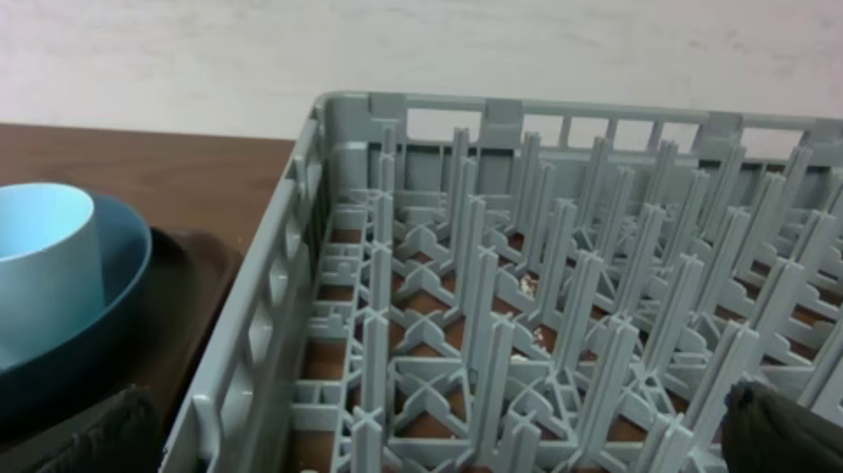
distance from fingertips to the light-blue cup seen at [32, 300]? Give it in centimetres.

~26.3 centimetres.

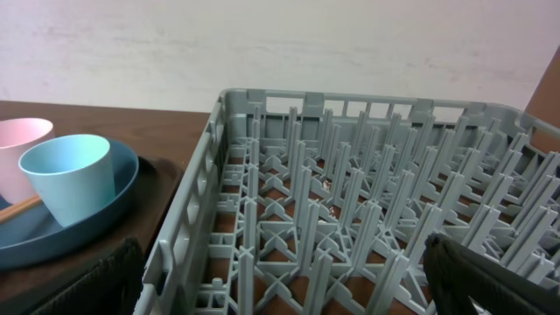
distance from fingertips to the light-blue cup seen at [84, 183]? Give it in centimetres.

~25.7 centimetres.

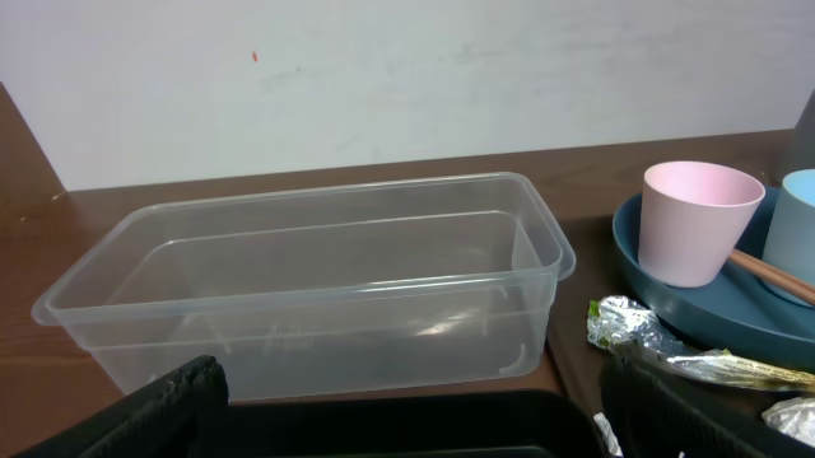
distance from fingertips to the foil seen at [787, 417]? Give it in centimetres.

~24.4 centimetres.

